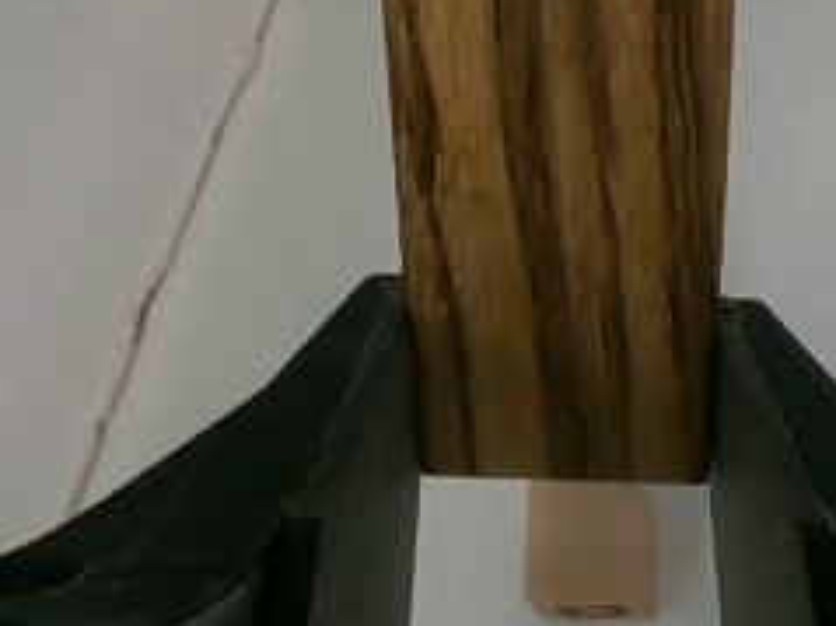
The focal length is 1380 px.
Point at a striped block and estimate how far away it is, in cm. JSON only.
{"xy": [561, 92], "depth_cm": 11.8}
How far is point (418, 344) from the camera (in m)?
0.130
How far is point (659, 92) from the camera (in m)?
0.118
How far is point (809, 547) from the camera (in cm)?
8.3
